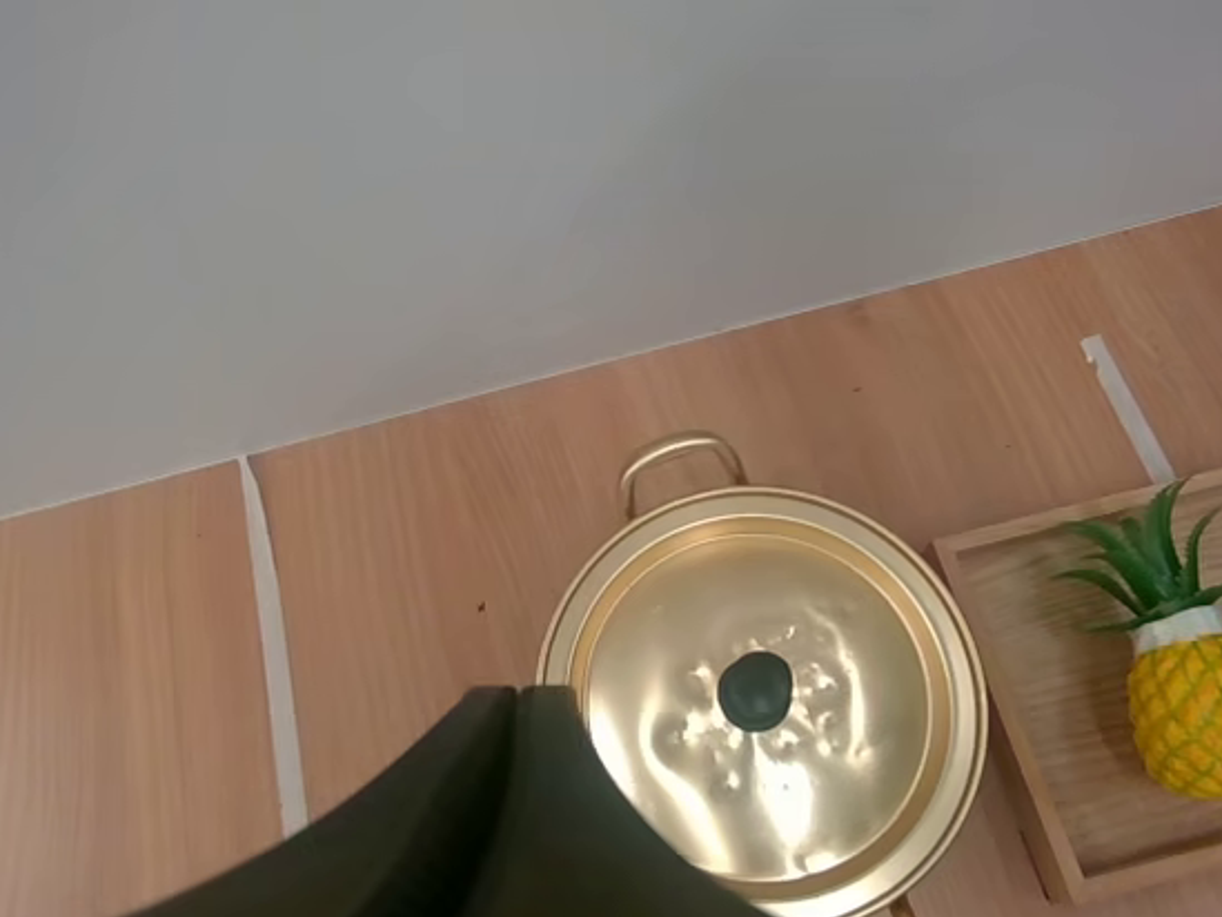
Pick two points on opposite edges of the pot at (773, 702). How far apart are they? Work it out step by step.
Real span ≈ 17.0 cm
Edge pixels: (611, 540), (951, 838)
Span in pixels = √((951 - 611)² + (838 - 540)²) = 452 px
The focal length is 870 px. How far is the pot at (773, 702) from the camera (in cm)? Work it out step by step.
Depth = focal length × real span / span in pixels = 870 × 17.0 / 452 = 32.7 cm
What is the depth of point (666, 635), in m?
0.34
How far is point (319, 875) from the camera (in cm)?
7.0
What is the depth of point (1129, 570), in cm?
35.6
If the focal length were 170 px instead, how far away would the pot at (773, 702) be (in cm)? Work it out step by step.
Depth = focal length × real span / span in pixels = 170 × 17.0 / 452 = 6.4 cm
